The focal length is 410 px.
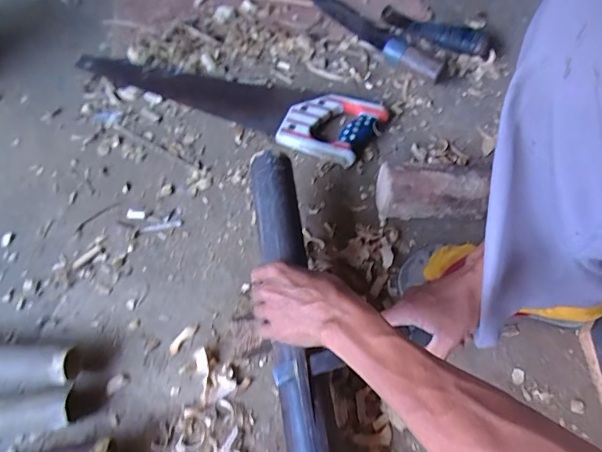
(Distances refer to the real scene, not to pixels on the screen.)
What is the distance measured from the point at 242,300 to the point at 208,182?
0.19m

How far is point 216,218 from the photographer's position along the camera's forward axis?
588 millimetres

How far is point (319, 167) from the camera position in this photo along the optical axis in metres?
0.61

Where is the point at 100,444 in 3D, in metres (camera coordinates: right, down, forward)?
(-0.207, 0.225, 0.424)

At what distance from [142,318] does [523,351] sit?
1.563 feet

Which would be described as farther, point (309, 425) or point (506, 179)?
point (309, 425)

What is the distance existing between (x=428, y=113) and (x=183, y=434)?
0.56m

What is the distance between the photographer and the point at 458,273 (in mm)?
403

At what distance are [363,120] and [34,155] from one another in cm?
50.6

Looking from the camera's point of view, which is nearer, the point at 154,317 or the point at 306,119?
the point at 154,317

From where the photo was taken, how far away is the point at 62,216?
1.955ft

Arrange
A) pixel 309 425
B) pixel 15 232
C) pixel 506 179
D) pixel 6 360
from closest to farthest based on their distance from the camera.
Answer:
pixel 506 179 → pixel 309 425 → pixel 6 360 → pixel 15 232

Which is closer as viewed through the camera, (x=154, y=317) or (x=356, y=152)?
(x=154, y=317)

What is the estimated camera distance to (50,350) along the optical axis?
0.47 metres

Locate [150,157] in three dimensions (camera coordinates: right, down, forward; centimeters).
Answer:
(-23.1, -10.4, 63.3)

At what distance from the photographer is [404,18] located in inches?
28.25

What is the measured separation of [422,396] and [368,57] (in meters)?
0.58

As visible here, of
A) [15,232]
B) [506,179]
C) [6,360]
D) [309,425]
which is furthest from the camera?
[15,232]

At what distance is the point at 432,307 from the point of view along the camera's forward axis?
0.40m

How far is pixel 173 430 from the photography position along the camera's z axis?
0.47 metres

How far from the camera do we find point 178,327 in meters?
0.52

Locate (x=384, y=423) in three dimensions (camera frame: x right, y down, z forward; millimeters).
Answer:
(95, 224, 469)

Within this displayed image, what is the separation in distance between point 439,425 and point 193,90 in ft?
1.99
